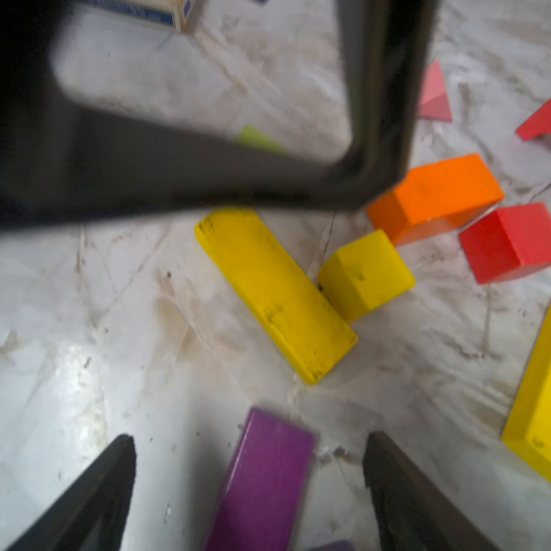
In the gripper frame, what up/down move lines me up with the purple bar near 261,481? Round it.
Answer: It's 0.03 m down in the gripper's frame.
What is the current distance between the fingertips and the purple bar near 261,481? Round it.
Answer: I estimate 0.04 m.
